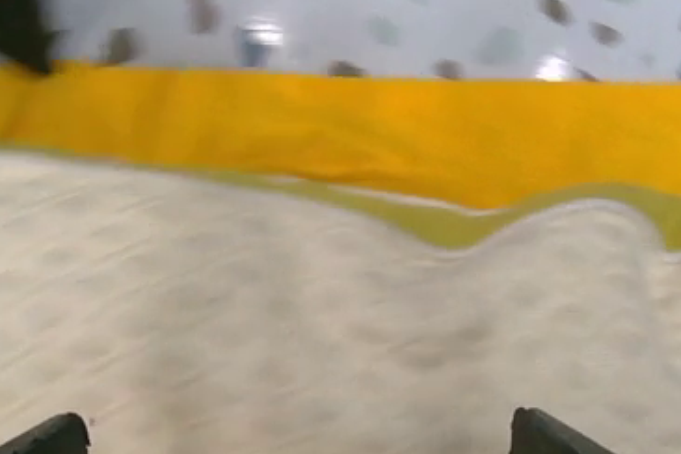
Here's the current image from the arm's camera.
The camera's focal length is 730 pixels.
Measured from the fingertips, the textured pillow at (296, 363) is 0.053 m away.
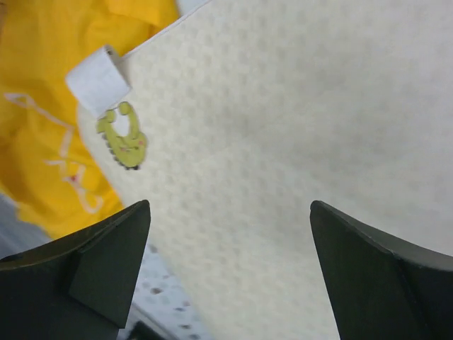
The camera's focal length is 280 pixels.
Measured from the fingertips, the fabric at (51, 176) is 0.393 m away.
